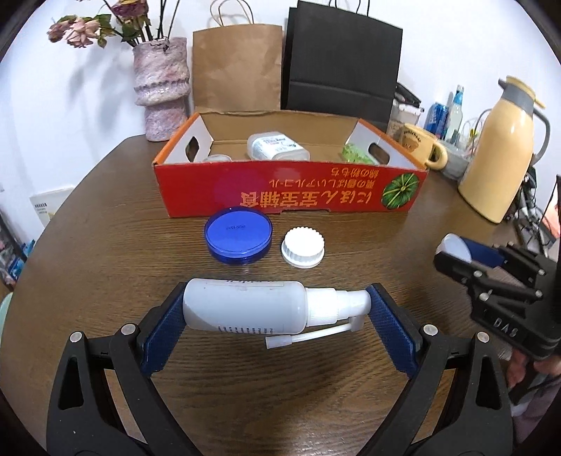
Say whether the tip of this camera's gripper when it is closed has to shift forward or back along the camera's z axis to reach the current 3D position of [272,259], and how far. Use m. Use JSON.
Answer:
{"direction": "forward", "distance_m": 0.066}

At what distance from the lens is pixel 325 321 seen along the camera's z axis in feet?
0.319

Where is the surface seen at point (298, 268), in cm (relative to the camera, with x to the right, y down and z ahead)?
(1.7, 4.1, 19.1)

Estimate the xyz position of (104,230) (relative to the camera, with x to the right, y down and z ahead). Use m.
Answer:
(-0.215, 0.010, 0.202)

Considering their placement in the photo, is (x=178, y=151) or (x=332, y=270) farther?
(x=178, y=151)

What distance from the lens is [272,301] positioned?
9.5 cm

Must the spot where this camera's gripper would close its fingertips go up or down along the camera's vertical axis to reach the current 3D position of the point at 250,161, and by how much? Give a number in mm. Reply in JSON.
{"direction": "up", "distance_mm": 90}

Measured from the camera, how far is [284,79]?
15.44 inches

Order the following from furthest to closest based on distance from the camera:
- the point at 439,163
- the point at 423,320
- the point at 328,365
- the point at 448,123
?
the point at 448,123
the point at 439,163
the point at 423,320
the point at 328,365

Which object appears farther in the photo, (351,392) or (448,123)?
(448,123)

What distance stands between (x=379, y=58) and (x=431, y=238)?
0.389 m

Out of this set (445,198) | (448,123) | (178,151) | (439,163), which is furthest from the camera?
(448,123)

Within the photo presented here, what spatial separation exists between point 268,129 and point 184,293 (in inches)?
14.24

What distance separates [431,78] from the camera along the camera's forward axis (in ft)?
1.427

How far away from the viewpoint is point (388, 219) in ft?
0.835

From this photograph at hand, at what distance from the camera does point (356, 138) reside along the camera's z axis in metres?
0.391

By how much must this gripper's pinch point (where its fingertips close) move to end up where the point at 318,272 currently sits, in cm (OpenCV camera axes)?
(3.6, 1.0, 5.8)

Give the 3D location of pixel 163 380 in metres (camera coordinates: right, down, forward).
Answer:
(-0.081, 0.110, 0.104)

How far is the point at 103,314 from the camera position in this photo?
0.130m

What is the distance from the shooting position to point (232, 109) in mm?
424

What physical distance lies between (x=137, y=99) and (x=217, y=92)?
7.08 inches

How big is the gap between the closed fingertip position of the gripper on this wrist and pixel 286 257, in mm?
63

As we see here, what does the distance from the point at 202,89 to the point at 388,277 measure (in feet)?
1.634

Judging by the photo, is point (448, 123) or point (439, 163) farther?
point (448, 123)

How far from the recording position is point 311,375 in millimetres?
120

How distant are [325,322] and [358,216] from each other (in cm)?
18.3

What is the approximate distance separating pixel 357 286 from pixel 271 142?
0.225 meters
